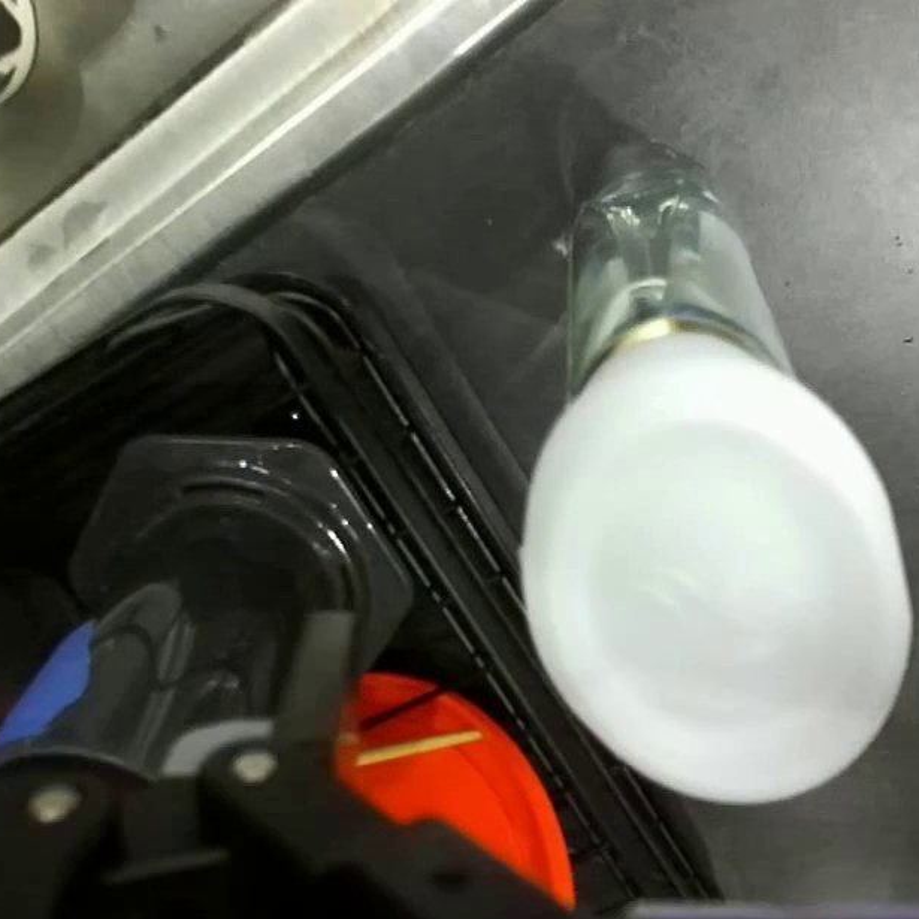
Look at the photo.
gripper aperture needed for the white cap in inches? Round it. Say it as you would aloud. Two inches
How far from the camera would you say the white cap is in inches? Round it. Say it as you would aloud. Six inches
